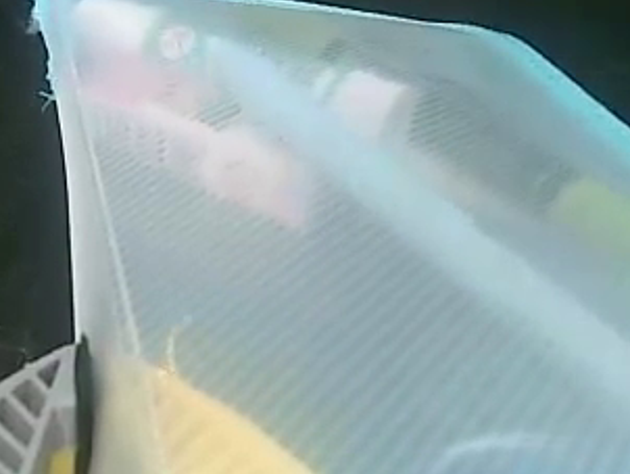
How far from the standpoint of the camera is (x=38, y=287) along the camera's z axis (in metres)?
0.253

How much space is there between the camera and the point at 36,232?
0.254 metres

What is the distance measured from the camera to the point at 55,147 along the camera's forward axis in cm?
25.5

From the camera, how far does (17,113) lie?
25.4cm
